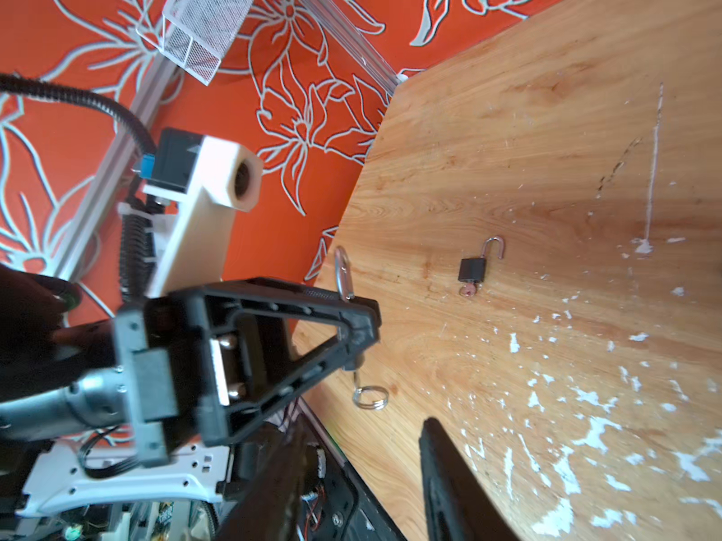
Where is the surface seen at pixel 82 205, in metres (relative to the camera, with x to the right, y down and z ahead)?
(-0.464, -0.102, 0.508)

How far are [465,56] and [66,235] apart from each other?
2.558 feet

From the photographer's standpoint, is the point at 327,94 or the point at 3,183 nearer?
the point at 3,183

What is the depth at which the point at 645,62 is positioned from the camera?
321 mm

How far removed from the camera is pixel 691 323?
0.231 m

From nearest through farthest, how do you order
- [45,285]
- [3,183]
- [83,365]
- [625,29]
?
[83,365]
[45,285]
[625,29]
[3,183]

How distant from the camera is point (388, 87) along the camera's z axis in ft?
2.576

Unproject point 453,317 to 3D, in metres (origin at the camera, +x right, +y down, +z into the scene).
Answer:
(0.120, 0.057, 0.396)

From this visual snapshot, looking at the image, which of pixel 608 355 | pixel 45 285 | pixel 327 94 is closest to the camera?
pixel 45 285

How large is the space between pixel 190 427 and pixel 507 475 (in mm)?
286

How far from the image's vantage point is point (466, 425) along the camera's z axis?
334mm

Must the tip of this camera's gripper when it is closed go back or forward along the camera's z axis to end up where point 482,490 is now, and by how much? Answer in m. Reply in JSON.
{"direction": "back", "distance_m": 0.028}

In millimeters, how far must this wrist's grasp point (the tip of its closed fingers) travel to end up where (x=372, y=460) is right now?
369

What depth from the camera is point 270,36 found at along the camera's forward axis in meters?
0.636

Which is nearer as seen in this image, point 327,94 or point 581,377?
point 581,377

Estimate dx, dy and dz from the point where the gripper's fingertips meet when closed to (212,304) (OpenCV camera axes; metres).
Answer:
(-0.066, -0.034, 0.041)

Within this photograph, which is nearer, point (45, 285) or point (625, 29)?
point (45, 285)

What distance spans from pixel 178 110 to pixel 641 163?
27.89 inches

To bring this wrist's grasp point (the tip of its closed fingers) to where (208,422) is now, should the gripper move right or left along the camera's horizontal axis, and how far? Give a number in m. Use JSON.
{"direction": "left", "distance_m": 0.067}

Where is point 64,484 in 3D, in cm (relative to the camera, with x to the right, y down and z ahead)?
(-31.4, 21.3, 33.2)

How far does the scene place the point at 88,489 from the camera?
33.7 cm

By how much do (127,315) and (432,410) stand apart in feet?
1.109

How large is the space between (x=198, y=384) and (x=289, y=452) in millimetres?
78

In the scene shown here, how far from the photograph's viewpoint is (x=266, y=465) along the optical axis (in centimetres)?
7.7

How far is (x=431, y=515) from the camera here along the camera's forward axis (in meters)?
0.086

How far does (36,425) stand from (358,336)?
0.554 feet

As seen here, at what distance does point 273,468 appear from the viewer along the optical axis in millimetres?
74
